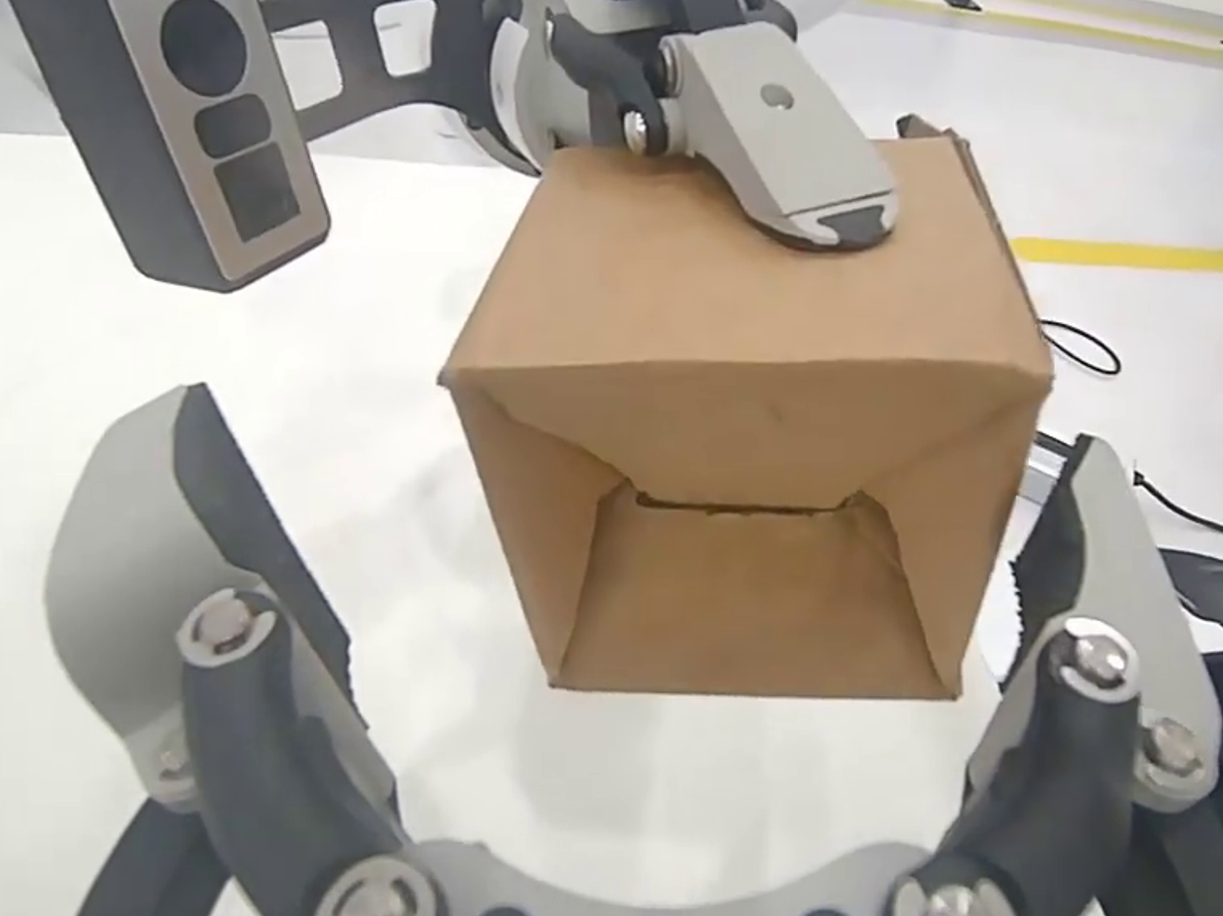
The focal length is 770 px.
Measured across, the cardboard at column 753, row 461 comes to 8 cm.
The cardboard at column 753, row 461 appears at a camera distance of 12 cm.
